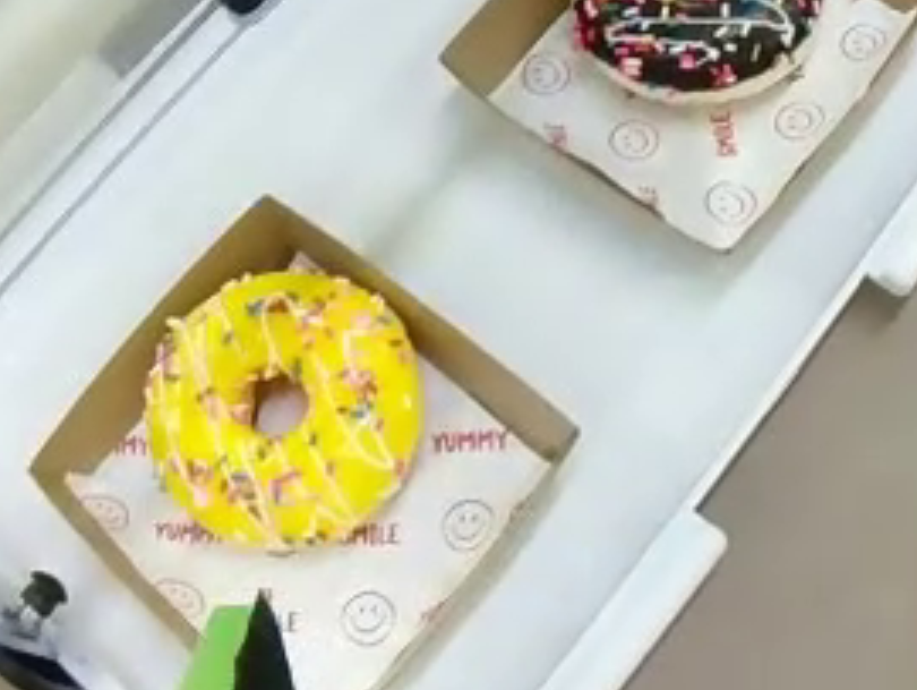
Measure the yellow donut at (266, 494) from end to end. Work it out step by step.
True size ≈ 9.2 cm
Edge pixels: (283, 273), (283, 552)
Apparent size = 552 - 273 = 279 px
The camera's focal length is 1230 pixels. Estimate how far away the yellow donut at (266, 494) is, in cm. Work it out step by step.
Depth = focal length × true size / apparent size = 1230 × 9.2 / 279 = 40.6 cm
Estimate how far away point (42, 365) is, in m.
0.43
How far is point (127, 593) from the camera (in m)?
0.38
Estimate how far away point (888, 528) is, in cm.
38.8
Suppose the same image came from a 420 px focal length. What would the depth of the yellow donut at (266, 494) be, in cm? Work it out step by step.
Depth = focal length × true size / apparent size = 420 × 9.2 / 279 = 13.8 cm
